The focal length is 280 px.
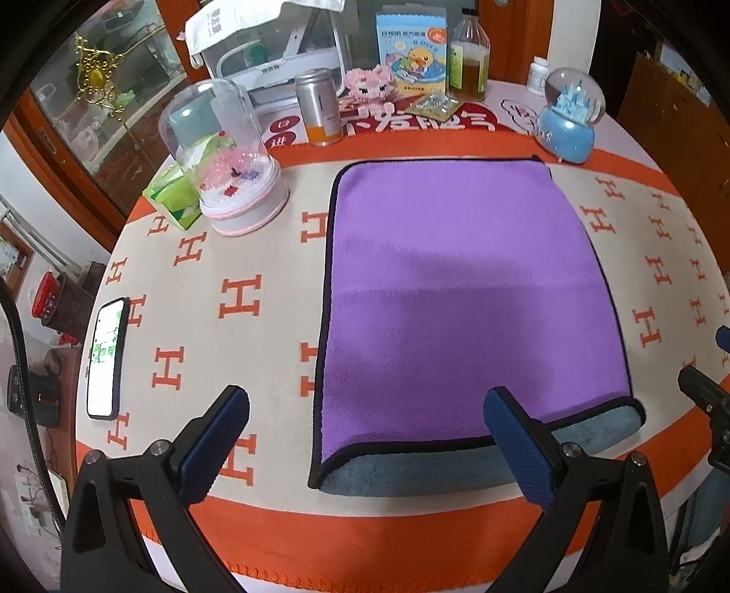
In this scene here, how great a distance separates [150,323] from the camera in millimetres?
256

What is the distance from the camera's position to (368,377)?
0.676 feet

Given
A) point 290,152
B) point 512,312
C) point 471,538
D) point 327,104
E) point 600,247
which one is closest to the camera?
point 471,538

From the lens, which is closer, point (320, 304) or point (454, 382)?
point (454, 382)

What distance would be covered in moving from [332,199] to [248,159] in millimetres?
103

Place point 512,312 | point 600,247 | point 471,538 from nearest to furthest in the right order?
point 471,538 → point 512,312 → point 600,247

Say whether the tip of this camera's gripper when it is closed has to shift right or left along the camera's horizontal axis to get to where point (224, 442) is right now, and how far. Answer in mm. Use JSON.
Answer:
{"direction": "left", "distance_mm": 50}

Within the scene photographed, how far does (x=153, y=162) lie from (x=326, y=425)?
44.54 inches

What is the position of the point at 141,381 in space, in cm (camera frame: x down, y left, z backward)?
(7.9, 24.1, -22.7)

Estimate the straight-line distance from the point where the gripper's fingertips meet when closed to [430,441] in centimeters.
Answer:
8.5

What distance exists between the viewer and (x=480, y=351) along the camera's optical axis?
8.05 inches

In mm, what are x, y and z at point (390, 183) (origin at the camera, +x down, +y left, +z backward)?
(-139, -30, -288)

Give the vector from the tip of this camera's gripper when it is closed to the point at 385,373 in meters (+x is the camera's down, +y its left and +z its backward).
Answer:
(0.013, -0.017, -0.075)

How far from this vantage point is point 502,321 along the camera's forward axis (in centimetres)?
21.2

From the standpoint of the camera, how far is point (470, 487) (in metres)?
0.15

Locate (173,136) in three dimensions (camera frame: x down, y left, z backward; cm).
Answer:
(-15.7, 17.3, -17.5)

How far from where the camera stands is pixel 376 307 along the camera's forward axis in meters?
0.23

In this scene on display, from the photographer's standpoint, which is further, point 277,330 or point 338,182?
point 338,182

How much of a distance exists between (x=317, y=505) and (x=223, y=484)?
0.08 m

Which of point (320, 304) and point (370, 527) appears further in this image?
point (320, 304)

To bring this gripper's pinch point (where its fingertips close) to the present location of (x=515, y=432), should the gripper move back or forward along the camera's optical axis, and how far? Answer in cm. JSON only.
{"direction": "back", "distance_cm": 5.1}

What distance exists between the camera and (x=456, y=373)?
0.20 metres

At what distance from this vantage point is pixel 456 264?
0.780ft

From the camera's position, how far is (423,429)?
0.18m

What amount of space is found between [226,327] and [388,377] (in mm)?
155

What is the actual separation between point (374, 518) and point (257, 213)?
11.94 inches

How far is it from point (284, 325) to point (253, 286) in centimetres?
5.6
